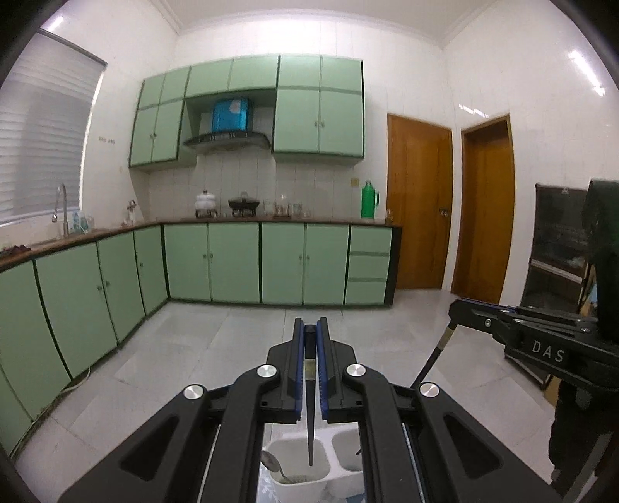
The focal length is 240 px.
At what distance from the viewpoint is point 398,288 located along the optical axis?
104.83 inches

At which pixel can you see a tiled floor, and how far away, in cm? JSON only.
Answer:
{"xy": [216, 348], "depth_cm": 140.5}

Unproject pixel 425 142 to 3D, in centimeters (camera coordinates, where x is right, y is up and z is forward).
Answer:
(134.6, 139.0, 225.0)

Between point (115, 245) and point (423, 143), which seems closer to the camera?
point (115, 245)

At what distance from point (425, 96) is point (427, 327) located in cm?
260.3

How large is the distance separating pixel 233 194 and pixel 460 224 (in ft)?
8.514

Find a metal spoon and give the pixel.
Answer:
(273, 466)

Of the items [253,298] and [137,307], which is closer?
[137,307]

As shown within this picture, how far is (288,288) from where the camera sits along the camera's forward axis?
2.033 meters

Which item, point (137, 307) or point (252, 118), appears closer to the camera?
point (137, 307)

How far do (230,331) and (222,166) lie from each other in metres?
1.676

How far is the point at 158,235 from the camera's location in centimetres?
179.6

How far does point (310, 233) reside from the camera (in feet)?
6.297

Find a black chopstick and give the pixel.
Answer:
(310, 390)

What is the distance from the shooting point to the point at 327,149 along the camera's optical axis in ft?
6.055

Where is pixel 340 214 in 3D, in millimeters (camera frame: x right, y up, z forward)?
(327, 505, 2434)

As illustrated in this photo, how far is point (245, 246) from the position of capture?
6.325 ft

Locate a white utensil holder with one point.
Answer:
(298, 488)

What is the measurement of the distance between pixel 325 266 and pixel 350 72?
1.835 meters

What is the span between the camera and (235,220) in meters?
1.873

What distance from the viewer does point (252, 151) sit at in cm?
223.0
